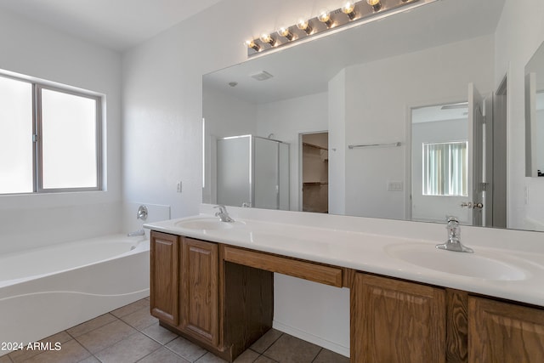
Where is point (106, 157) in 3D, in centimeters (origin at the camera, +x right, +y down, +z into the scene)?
(-198, -28, 310)

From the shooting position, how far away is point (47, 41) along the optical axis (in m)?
2.57

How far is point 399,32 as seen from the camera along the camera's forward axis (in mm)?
1478

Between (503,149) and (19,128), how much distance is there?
3.88 metres

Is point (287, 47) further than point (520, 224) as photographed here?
Yes

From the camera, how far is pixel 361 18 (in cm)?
158

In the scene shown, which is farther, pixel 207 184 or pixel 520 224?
pixel 207 184

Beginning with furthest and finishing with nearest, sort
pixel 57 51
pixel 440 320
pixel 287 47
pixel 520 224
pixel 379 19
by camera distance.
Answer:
pixel 57 51, pixel 287 47, pixel 379 19, pixel 520 224, pixel 440 320

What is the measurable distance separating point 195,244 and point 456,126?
62.8 inches

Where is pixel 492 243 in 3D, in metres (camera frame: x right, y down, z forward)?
(1.06, 0.30, 1.24)

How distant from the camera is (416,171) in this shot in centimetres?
144

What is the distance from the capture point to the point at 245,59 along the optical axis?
2.11 meters

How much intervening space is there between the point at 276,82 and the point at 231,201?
1035 millimetres

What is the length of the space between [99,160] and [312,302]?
296cm

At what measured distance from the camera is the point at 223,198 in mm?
2281

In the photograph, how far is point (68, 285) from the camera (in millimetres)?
1968

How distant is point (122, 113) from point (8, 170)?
4.02 feet

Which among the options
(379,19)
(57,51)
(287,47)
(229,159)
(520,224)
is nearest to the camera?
(520,224)

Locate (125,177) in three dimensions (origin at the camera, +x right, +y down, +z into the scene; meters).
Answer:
(-1.79, -0.05, 3.17)

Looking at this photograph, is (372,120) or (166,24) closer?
(372,120)

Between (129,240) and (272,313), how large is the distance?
6.39 ft

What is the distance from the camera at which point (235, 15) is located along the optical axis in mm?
2148

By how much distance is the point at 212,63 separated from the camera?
2.30m
